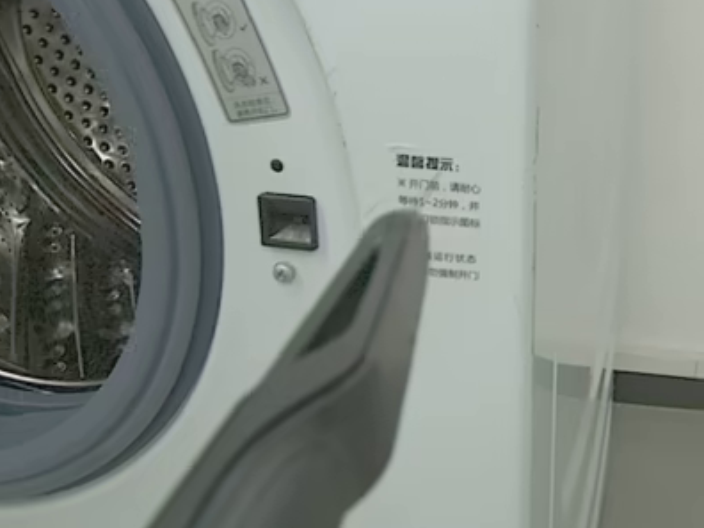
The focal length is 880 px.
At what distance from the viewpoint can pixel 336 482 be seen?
0.09 meters

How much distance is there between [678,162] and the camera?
2.895 ft

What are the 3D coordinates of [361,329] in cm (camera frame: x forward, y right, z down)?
(9.4, 0.1, 0.7)

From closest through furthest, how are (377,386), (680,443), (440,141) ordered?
(377,386) → (440,141) → (680,443)

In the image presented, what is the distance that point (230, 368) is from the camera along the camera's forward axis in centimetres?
39.6

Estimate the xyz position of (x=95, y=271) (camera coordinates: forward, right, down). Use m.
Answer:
(0.803, -0.204, 0.003)

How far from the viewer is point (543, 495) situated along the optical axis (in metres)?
0.38

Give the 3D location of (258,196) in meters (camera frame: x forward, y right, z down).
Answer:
(0.355, -0.034, -0.026)

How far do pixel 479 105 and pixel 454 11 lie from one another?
31 millimetres

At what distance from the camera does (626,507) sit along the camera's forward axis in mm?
871

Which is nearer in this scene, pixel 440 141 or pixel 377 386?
pixel 377 386

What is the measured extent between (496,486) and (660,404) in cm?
72.5

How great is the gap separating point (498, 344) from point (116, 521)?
23.3 cm

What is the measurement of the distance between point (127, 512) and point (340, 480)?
15.73 inches

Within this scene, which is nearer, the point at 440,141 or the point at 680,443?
the point at 440,141

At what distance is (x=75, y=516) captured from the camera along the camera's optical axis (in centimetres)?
47.5

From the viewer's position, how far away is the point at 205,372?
1.330 ft

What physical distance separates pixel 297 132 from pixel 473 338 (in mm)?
100

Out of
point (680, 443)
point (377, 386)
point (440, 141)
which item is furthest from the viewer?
point (680, 443)

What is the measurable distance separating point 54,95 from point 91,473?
0.50 m

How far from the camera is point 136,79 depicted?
348 mm

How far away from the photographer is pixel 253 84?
1.099 feet
